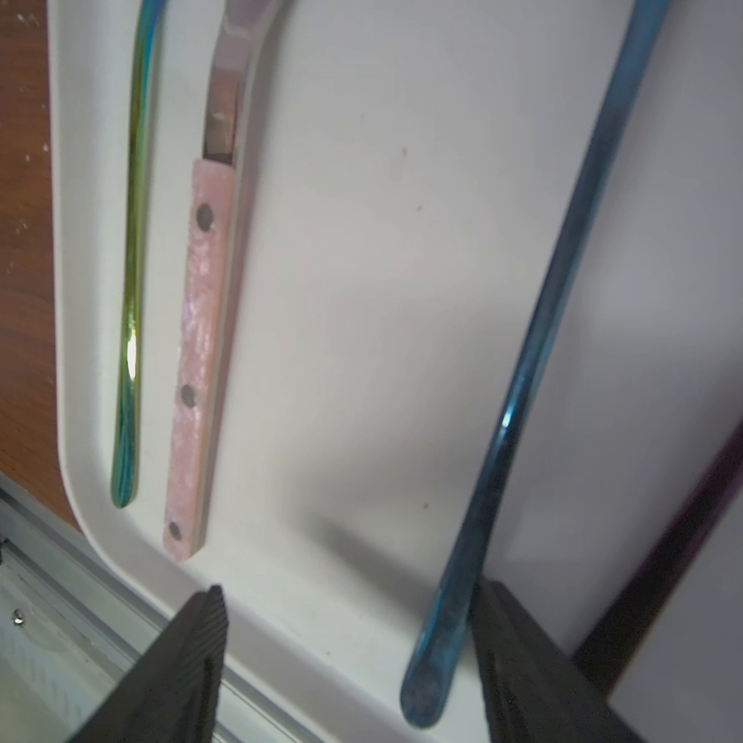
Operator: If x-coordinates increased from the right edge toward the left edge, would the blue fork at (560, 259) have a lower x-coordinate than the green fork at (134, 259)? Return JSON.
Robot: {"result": "yes"}
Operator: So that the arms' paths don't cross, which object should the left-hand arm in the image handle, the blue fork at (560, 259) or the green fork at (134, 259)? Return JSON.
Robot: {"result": "the green fork"}
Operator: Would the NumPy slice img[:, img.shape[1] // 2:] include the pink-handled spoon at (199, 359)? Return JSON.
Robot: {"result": "no"}
